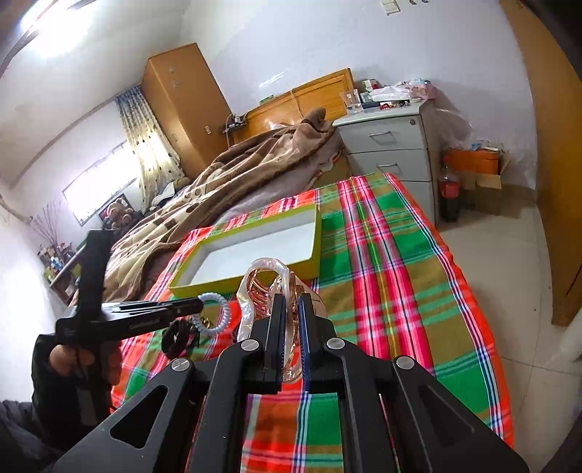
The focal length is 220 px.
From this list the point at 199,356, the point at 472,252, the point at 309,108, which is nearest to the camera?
the point at 199,356

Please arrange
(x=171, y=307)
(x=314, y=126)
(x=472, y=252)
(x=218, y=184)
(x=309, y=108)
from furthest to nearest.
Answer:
(x=309, y=108) > (x=218, y=184) > (x=314, y=126) > (x=472, y=252) > (x=171, y=307)

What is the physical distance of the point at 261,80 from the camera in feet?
5.06

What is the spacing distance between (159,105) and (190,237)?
224.2cm

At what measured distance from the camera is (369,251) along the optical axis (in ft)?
0.92

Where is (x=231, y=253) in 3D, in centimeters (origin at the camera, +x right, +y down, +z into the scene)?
(-11.5, 1.8, 43.1)

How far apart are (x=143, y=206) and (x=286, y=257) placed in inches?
99.10

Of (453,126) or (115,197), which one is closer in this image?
(453,126)

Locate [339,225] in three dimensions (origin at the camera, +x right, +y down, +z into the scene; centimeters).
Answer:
(8.2, -3.1, 36.3)

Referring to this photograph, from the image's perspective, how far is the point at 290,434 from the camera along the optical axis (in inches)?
5.50

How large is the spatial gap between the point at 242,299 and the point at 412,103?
3.238 feet

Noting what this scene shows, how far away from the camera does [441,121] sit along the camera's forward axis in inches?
29.66

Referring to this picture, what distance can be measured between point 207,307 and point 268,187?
0.56 metres

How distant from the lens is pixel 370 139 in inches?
32.26

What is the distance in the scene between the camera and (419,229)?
0.884 feet

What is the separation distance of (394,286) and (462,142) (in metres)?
1.01

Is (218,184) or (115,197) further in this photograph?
(115,197)

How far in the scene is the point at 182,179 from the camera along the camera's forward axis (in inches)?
93.62

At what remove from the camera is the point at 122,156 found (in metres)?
2.00

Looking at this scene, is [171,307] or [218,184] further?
[218,184]

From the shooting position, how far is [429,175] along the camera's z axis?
0.74 m

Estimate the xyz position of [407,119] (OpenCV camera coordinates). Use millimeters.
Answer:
(441, -464, 657)

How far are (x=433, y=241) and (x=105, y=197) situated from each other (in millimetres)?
3017
